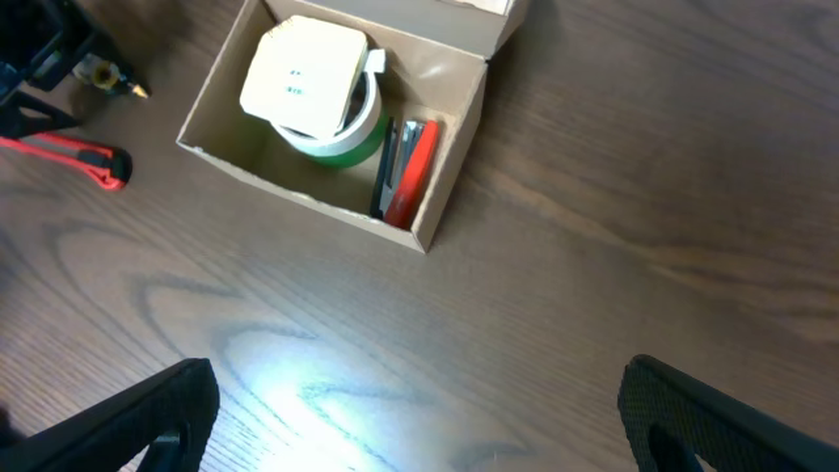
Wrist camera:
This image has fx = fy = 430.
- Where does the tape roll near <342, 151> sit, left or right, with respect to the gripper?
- Left
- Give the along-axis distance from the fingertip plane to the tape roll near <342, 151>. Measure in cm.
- Around 26.7 centimetres
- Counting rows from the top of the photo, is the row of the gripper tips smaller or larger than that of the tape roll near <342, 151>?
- Larger
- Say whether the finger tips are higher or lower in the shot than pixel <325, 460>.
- Higher
